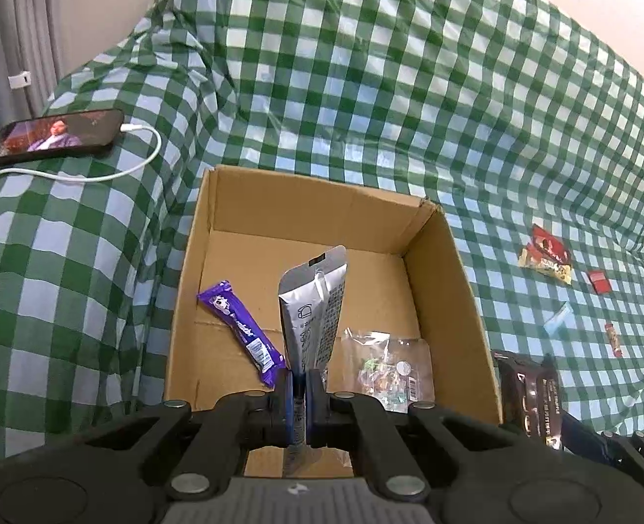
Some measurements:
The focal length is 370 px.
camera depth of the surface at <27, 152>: 26.7 cm
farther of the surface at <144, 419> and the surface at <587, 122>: the surface at <587, 122>
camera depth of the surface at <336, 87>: 59.5 cm
